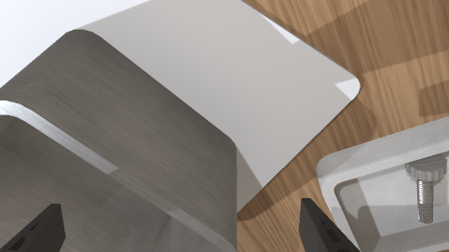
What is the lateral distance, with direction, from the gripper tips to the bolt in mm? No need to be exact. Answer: Right by 122 millimeters
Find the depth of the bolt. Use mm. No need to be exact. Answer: 181 millimeters
